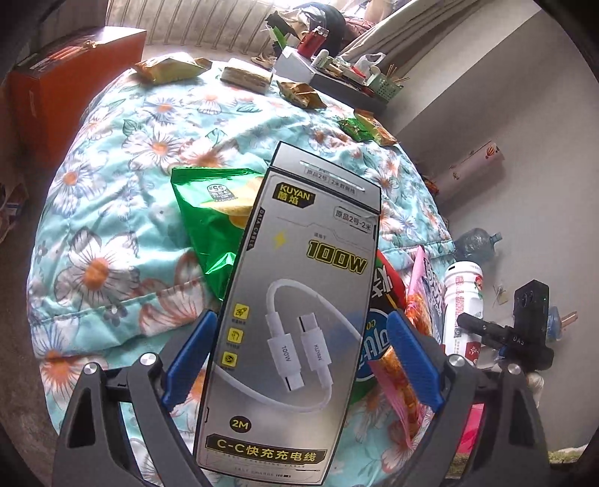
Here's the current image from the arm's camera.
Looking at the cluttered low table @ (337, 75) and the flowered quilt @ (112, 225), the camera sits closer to the flowered quilt.
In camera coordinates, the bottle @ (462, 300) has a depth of 247mm.
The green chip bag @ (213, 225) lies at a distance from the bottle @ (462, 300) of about 303mm.
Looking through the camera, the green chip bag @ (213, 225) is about 139mm away.
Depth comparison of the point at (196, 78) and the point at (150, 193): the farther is the point at (196, 78).
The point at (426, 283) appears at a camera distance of 238mm.
